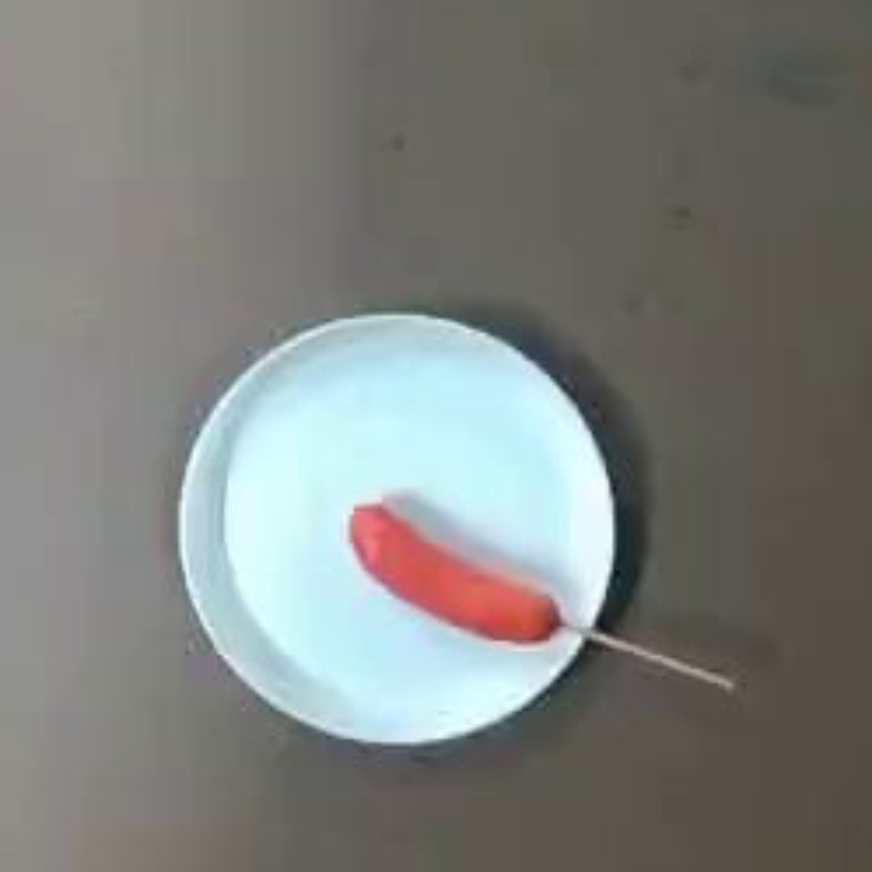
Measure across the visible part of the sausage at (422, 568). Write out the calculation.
True size ≈ 9.6 cm
Opposite edges: (348, 527), (547, 637)
Size in the image = sqrt((547 - 348)^2 + (637 - 527)^2) = 227 px
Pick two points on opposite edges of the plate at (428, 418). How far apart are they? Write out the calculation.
True size ≈ 18.4 cm
Opposite edges: (180, 530), (611, 530)
Size in the image = 611 - 180 = 431 px
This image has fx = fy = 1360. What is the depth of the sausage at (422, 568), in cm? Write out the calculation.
Depth = focal length * true size / size in the image = 1360 * 9.6 / 227 = 57.5 cm
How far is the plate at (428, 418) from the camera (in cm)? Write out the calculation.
Depth = focal length * true size / size in the image = 1360 * 18.4 / 431 = 58.1 cm
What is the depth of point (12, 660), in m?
0.62
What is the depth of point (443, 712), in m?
0.59
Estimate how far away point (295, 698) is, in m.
0.60
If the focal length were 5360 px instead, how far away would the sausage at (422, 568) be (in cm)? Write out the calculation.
Depth = focal length * true size / size in the image = 5360 * 9.6 / 227 = 226.7 cm
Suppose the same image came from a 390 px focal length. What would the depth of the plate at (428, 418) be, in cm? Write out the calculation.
Depth = focal length * true size / size in the image = 390 * 18.4 / 431 = 16.6 cm
